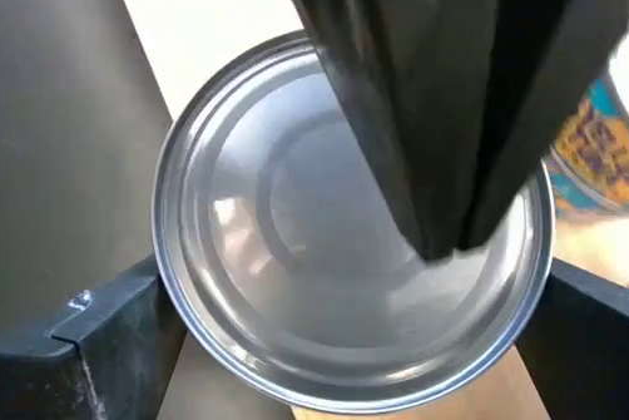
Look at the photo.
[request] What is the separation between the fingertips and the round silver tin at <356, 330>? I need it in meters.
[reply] 0.022
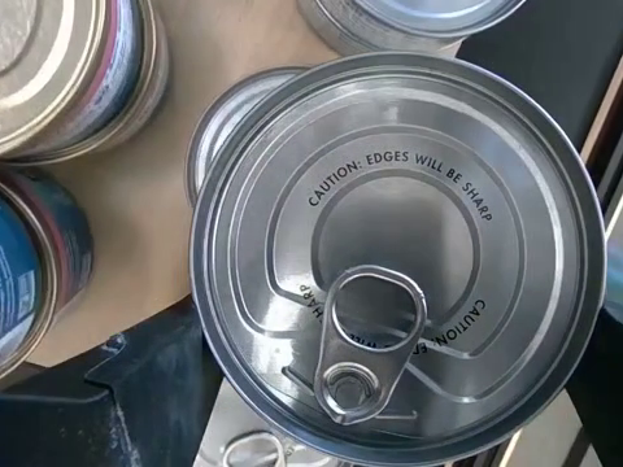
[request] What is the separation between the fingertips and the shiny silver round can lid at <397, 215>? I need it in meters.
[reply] 0.030
